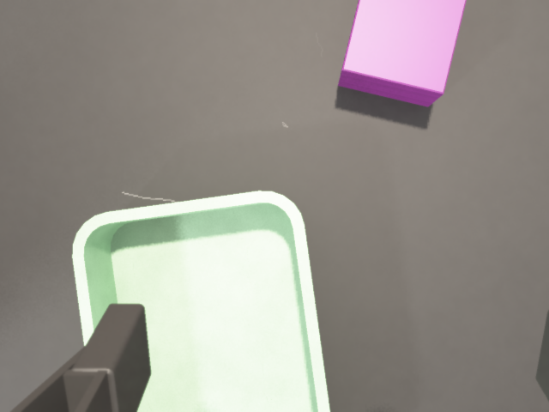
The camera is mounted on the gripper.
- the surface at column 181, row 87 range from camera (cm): 38.1
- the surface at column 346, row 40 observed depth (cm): 37.6
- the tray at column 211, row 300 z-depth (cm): 37.6
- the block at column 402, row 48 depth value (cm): 33.1
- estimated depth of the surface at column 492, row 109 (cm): 37.1
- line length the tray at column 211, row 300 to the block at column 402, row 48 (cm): 19.1
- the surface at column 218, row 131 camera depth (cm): 38.0
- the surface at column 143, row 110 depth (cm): 38.2
